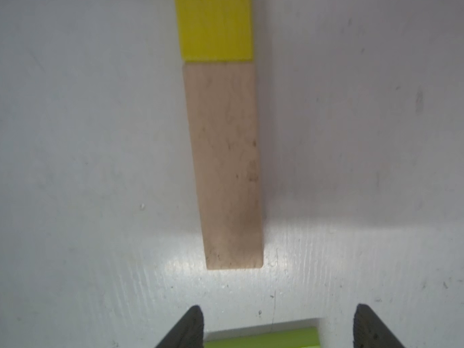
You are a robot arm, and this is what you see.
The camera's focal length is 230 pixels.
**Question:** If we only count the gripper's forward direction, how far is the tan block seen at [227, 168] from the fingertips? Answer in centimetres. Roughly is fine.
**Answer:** 3

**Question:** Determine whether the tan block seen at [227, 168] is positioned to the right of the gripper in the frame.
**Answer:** no

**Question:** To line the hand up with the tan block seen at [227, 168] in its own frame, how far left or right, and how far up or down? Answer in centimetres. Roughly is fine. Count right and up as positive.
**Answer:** (-2, 5)

